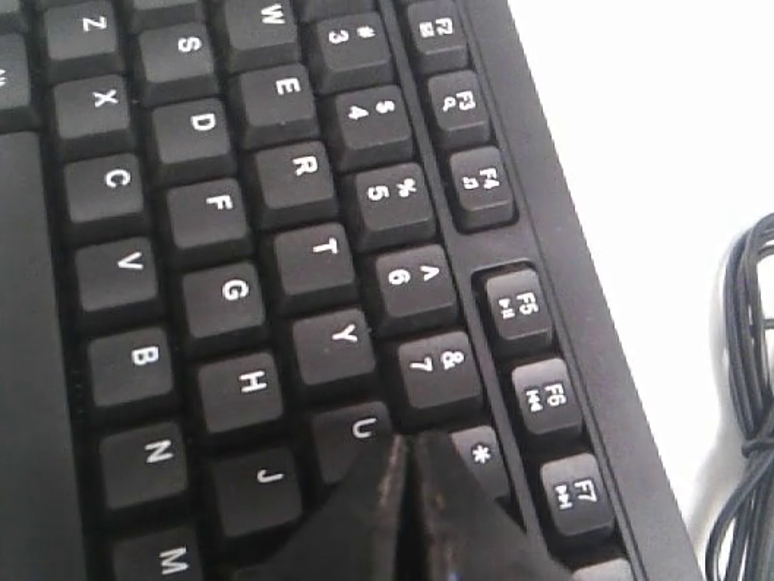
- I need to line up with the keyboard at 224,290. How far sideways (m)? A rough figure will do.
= left by 0.04
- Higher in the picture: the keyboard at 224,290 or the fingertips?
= the keyboard at 224,290
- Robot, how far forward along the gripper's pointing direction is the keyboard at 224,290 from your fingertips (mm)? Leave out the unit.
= 36
